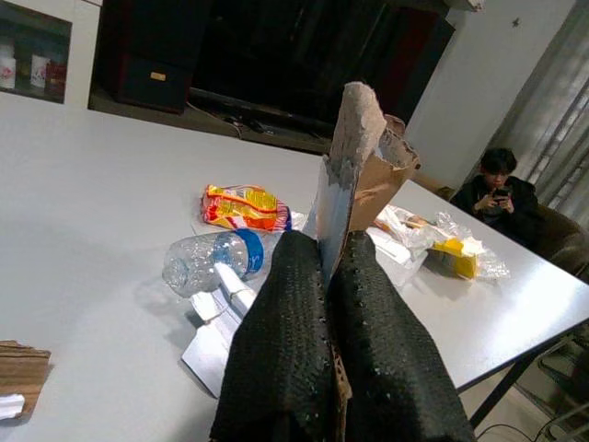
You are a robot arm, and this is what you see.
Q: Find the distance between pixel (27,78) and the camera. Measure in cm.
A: approx. 101.1 centimetres
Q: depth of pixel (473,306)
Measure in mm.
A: approx. 548 millimetres
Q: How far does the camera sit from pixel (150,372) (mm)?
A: approx. 258 millimetres
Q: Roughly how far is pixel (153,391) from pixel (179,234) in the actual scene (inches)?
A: approx. 8.3 inches
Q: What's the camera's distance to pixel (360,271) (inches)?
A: approx. 2.9 inches
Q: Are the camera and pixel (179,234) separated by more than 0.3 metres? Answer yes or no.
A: yes
